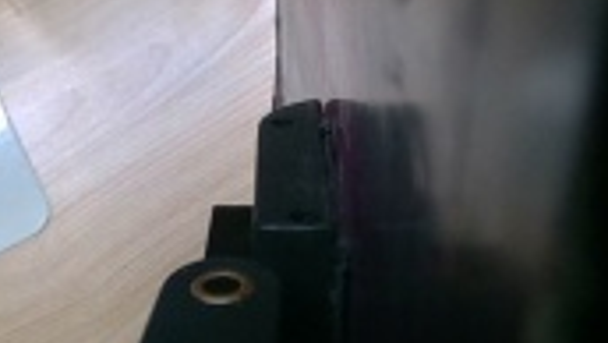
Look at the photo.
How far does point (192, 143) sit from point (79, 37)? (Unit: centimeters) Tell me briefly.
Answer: Around 6.9 centimetres.
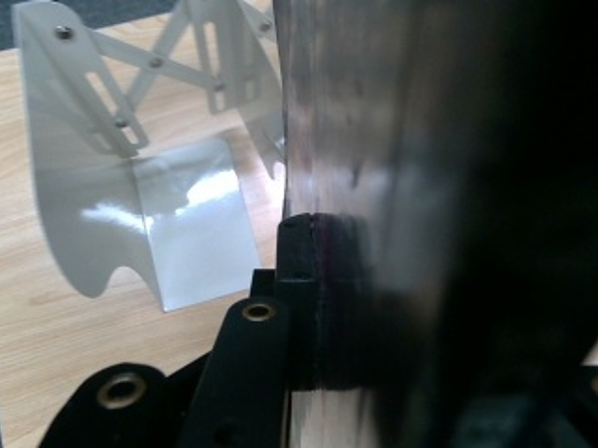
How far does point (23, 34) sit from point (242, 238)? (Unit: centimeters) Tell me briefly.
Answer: Around 19.9 centimetres.
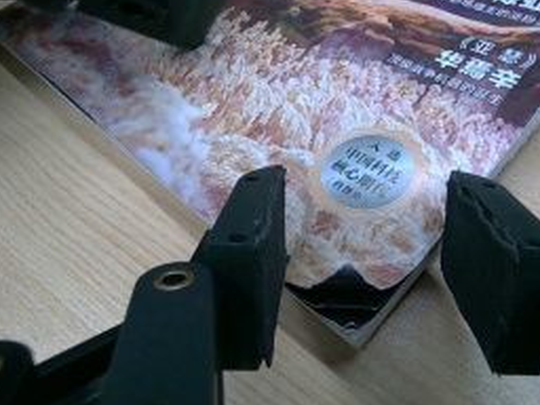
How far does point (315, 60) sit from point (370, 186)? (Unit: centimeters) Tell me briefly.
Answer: Around 6.2 centimetres.
